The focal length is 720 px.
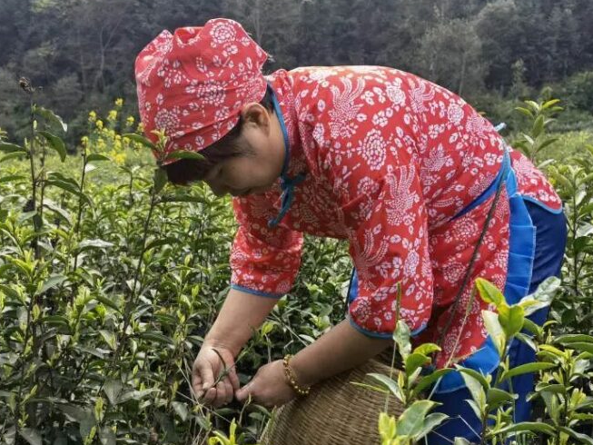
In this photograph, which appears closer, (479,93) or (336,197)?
(336,197)

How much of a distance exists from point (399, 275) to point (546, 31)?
52223 millimetres

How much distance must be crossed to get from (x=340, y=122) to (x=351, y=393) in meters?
0.63

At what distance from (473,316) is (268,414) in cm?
57

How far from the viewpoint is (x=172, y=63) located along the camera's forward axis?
58.3 inches

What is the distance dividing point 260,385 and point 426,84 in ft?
2.76

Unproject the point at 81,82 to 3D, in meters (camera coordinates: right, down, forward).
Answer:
(-13.95, -9.11, 46.19)

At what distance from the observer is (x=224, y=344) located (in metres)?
1.92

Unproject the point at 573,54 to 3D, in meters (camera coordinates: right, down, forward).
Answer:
(18.29, -11.08, 50.27)

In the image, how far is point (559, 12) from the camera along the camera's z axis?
49978 millimetres

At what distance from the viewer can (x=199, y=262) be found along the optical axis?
7.90 ft

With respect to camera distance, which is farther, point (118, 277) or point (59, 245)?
point (118, 277)

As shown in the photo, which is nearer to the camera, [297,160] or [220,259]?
[297,160]

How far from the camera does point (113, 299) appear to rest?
182 cm

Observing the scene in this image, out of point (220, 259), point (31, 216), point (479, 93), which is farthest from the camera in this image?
point (479, 93)

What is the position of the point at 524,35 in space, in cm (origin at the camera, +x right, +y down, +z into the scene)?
(1492, -1226, 4964)

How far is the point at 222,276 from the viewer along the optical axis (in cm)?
235

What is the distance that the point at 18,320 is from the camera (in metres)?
1.48

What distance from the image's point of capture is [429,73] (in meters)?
44.8

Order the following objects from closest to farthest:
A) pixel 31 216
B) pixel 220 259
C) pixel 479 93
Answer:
1. pixel 31 216
2. pixel 220 259
3. pixel 479 93

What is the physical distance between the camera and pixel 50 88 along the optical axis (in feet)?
138

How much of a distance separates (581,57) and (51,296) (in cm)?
5379

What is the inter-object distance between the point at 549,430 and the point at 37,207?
3.61 ft
